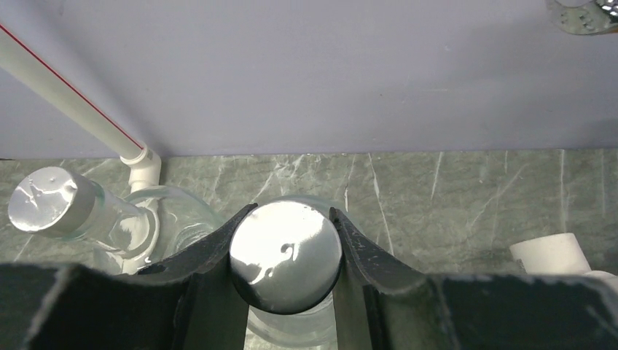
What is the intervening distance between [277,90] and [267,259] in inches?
9.93

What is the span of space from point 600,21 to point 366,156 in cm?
31.1

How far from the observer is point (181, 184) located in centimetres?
40.8

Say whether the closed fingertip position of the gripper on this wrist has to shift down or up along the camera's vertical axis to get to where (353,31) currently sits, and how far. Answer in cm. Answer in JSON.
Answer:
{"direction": "up", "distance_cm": 13.4}

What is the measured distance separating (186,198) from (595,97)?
0.407m

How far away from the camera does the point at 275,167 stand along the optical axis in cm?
40.9

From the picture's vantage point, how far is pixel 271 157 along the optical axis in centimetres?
41.5

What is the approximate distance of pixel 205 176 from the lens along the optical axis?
0.411 meters

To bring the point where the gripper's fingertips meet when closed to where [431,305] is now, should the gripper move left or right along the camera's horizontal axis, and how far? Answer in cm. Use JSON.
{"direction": "right", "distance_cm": 2.1}

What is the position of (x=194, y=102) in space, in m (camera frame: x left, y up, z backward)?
(0.121, 0.080, -0.336)

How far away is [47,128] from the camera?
0.383m

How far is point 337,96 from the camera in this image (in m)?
0.323

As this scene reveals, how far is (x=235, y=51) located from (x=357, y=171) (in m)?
0.205

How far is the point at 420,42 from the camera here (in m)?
0.261

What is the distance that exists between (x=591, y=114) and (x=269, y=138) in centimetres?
36.3

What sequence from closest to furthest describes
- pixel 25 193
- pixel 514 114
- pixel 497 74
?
pixel 25 193, pixel 497 74, pixel 514 114

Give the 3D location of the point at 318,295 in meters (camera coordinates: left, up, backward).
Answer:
(-0.003, -0.034, -0.090)

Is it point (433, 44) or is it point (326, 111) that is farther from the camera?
point (326, 111)

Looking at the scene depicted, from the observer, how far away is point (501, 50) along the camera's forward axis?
26.6 centimetres

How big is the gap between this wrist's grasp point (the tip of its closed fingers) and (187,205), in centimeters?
11.8

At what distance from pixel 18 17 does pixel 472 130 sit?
1.455ft

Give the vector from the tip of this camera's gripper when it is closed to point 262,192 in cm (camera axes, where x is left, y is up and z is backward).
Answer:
(5.1, -0.2, -24.8)

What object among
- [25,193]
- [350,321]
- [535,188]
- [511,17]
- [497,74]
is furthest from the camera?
[535,188]

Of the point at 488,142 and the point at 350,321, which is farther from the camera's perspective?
the point at 488,142

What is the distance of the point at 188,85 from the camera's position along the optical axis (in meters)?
0.313

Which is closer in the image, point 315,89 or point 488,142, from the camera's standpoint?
point 315,89

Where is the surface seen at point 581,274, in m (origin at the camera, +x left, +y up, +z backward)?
(-0.161, -0.057, -0.183)
